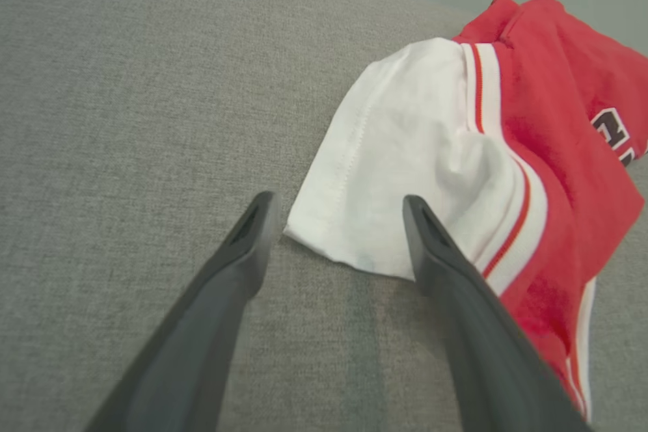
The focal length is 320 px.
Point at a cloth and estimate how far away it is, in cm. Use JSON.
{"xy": [496, 120], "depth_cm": 15.6}
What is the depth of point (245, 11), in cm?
20.5
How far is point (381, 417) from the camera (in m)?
0.105
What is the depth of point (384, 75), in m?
0.157
